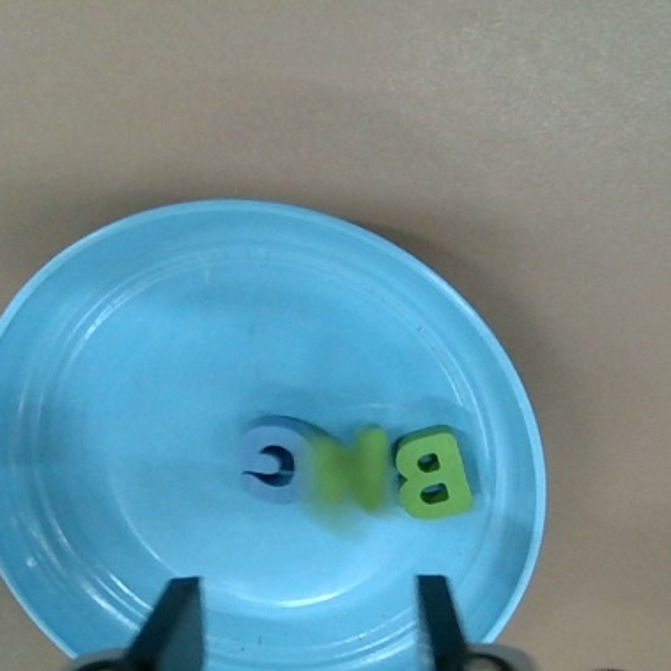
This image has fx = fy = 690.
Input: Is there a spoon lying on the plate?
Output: No, there is no spoon on the plate.
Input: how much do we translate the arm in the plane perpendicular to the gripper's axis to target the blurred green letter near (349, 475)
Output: right by 0.010 m and up by 0.012 m
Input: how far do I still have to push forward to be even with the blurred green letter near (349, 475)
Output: 0.083 m
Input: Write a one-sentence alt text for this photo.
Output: Dark gripper fingers reach toward a round blue plate holding a few blue and green letter-shaped pieces, one of them blurred.
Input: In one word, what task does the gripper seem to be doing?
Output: Picking
